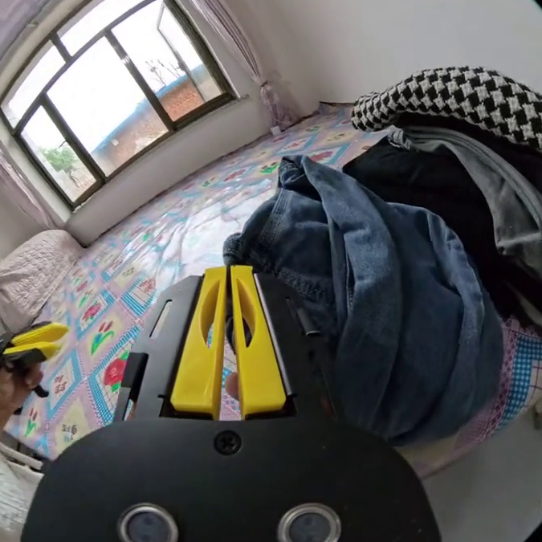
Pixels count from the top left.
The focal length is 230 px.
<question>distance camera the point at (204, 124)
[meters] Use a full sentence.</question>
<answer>In camera coordinates, the point at (204, 124) has a depth of 1.48 m.</answer>
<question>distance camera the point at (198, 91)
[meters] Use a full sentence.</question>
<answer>In camera coordinates, the point at (198, 91) has a depth of 1.47 m.</answer>
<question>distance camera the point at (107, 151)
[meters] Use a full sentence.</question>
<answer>In camera coordinates, the point at (107, 151) has a depth of 1.55 m.</answer>
